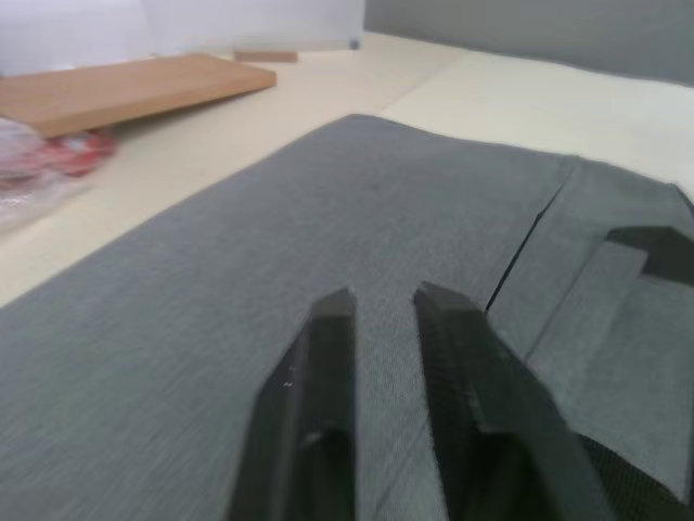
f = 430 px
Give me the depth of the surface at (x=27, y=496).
12.2 cm
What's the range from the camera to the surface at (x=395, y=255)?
20.8 cm
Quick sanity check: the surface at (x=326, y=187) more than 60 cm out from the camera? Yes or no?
no
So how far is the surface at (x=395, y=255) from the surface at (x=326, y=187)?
7.9 cm
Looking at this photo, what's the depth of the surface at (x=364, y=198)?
25.2 cm
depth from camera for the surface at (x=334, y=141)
32.6 cm
